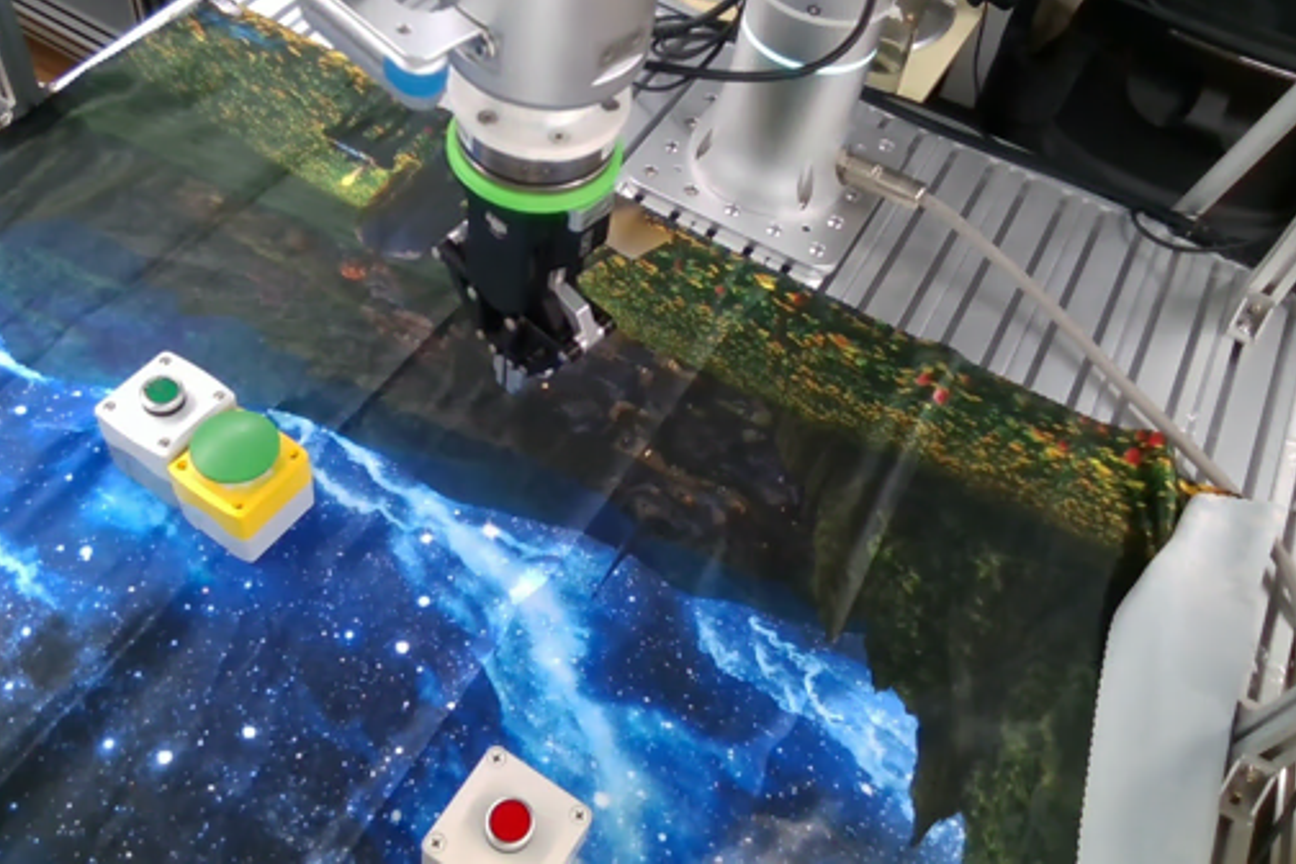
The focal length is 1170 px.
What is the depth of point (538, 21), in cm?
48.4
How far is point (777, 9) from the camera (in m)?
0.992
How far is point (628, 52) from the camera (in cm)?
51.5
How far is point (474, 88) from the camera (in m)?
0.524
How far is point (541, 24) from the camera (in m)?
0.485
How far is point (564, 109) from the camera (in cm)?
52.1
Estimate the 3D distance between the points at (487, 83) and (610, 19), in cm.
6.4
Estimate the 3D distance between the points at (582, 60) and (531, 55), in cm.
2.2
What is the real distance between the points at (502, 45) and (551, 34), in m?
0.023
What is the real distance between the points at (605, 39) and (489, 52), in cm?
5.0
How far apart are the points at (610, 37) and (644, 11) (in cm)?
2.0
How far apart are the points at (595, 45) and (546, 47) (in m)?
0.021
